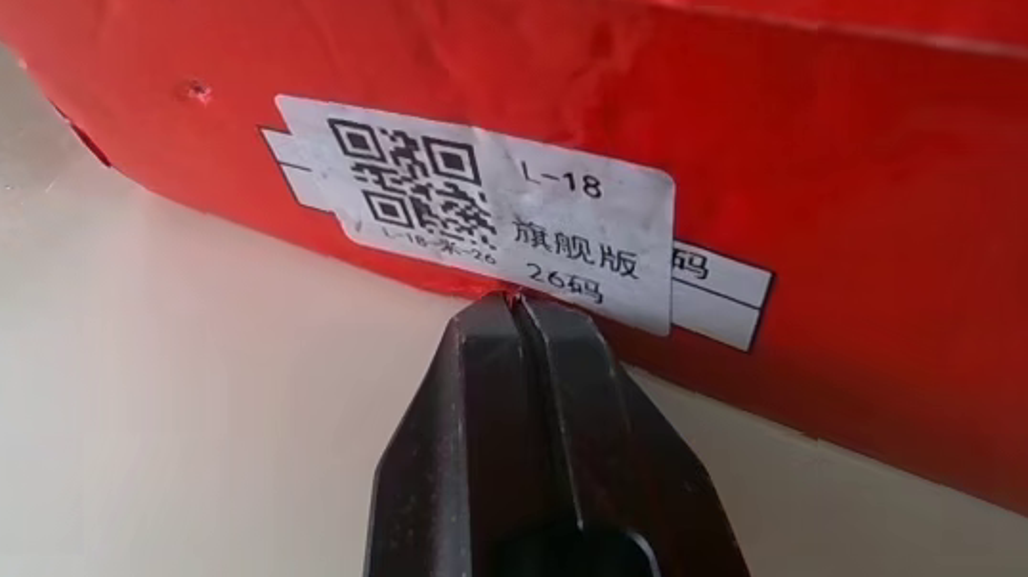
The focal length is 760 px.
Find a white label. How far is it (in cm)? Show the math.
Location: (469, 207)
Edges: (266, 133), (672, 256)
Size in pixels = √((672 - 266)² + (256 - 133)²) = 424 px
Physical size ≈ 4.8 cm
Depth = focal length · physical size / size in pixels = 760 · 4.8 / 424 = 8.6 cm
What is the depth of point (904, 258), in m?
0.06
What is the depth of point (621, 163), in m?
0.07
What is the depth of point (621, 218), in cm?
7.4
